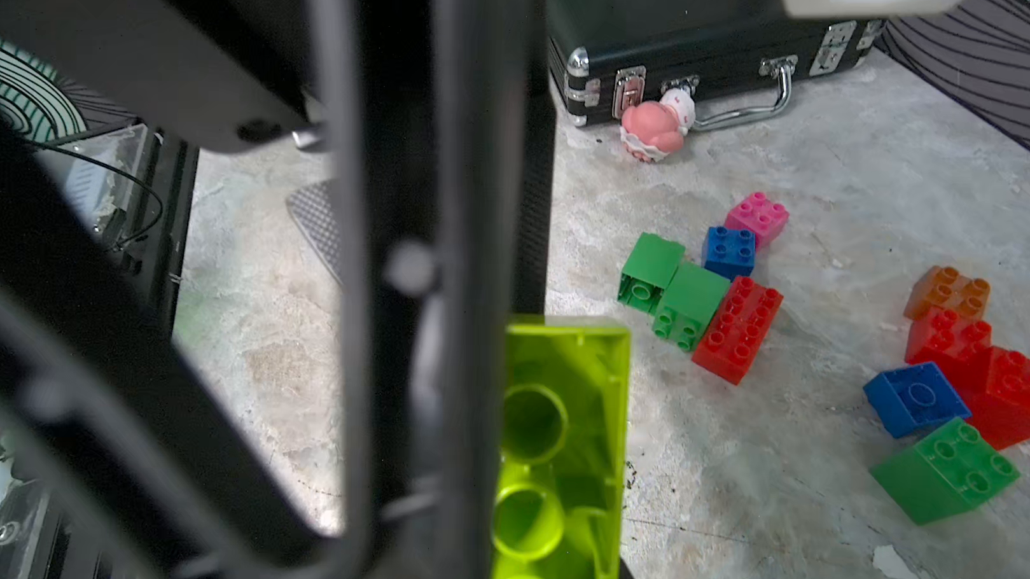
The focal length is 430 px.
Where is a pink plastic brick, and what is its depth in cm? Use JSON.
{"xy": [760, 214], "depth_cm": 32.4}
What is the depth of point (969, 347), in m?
0.255
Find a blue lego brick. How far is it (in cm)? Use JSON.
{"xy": [913, 397], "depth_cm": 24.3}
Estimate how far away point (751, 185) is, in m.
0.367
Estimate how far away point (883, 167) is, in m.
0.369
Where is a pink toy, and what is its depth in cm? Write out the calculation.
Location: (654, 129)
Edges: (623, 143), (694, 111)
Size in pixels = √((694 − 623)² + (143 − 111)²) = 78 px
Actual size ≈ 6.7 cm
Depth = focal length × actual size ÷ size in pixels = 430 × 6.7 ÷ 78 = 36.9 cm
